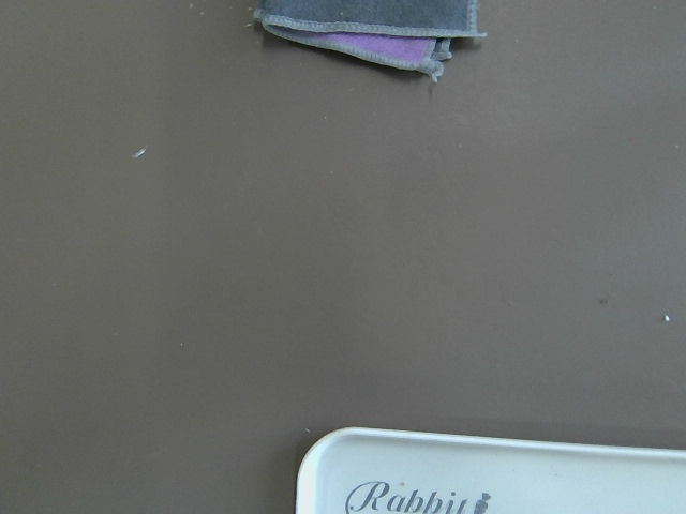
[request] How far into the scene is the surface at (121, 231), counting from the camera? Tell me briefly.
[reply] About 12.8 in from the camera.
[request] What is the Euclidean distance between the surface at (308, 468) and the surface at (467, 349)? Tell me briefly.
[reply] It's about 4.8 in.
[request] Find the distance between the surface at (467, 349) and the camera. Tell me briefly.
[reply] Its depth is about 12.0 in.
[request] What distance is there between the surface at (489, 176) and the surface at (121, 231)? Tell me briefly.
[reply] It's about 9.4 in.
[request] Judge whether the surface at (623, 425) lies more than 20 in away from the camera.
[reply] nope
